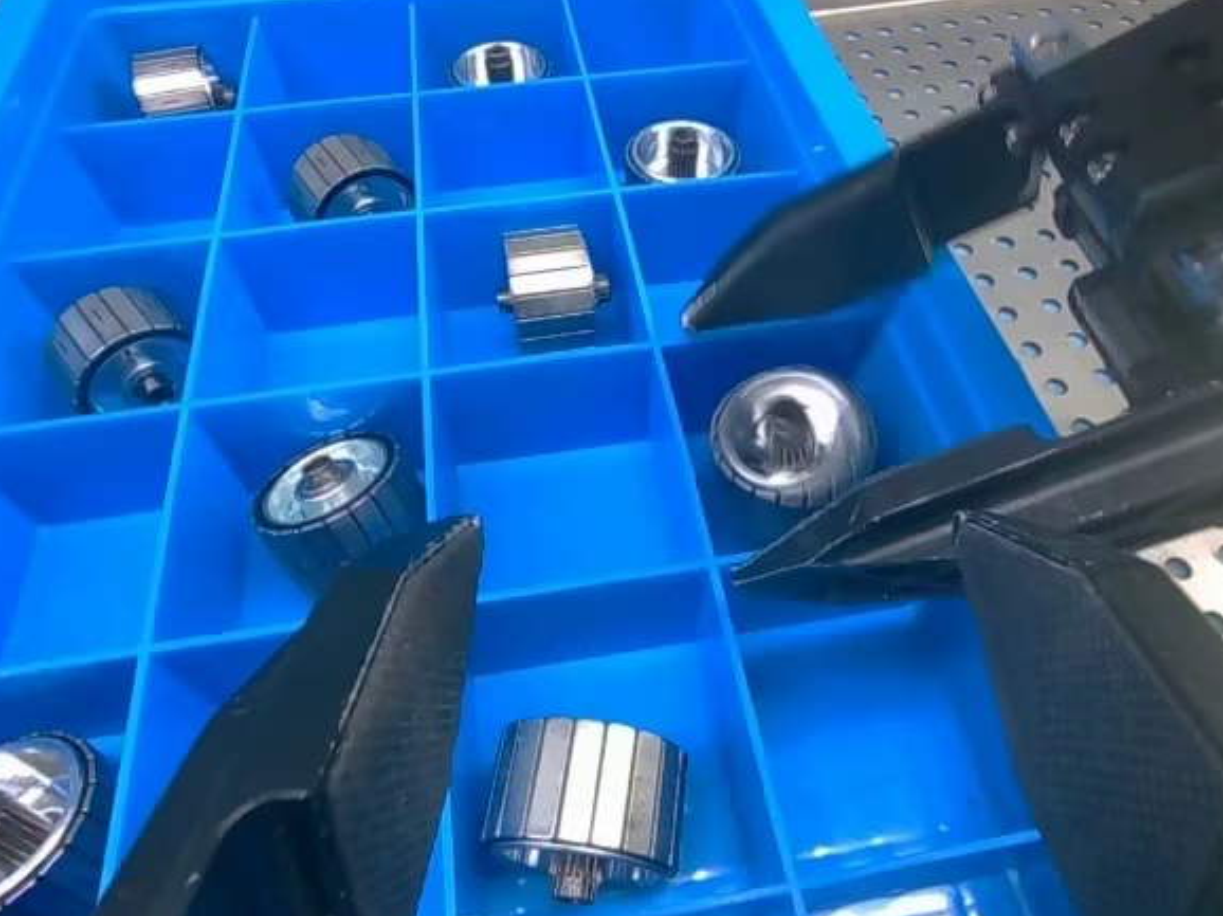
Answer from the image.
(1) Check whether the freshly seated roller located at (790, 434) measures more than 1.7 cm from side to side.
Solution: yes
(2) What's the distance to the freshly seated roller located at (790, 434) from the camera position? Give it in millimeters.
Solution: 186 mm
